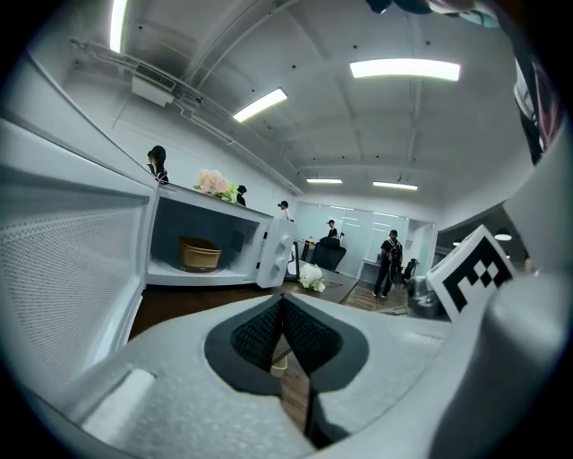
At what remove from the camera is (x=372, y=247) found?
4031mm

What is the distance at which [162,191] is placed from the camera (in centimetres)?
22.9

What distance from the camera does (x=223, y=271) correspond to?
410 millimetres

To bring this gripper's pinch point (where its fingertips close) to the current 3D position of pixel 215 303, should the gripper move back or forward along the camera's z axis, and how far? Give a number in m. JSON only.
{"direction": "forward", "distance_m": 0.181}

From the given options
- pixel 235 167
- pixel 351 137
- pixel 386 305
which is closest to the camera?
pixel 386 305

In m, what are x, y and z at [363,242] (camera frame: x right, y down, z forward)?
(2.678, 0.503, 4.213)

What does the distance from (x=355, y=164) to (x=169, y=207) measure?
15.708 feet

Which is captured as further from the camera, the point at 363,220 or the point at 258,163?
the point at 363,220

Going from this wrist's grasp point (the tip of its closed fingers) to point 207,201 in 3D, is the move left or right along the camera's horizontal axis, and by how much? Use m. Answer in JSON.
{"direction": "left", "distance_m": 0.199}

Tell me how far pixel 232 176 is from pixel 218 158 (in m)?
0.63

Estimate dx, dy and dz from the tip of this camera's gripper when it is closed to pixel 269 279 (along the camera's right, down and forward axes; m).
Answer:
(-0.064, 0.123, 0.335)

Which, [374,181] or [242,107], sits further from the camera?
[374,181]

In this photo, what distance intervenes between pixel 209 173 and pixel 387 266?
381.1 cm

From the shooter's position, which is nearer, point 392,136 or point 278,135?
point 392,136

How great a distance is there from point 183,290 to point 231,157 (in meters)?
4.07

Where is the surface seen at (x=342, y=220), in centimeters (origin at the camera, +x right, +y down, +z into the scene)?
(210.4, -25.0, 474.8)

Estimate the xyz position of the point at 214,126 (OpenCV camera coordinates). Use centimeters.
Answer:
(-164.5, -234.9, 250.1)

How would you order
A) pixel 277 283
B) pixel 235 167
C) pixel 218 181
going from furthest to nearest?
pixel 235 167 → pixel 277 283 → pixel 218 181

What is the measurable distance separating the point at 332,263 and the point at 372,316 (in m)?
2.06

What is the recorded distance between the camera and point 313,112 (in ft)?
8.49

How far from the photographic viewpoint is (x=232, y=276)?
0.39 m

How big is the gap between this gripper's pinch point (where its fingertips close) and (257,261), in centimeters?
35.2

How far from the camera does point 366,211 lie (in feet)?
14.38

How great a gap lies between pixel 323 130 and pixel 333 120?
1.386 ft

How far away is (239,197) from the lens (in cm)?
271.3

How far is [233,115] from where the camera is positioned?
7.048ft

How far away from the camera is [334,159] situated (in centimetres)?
419.7
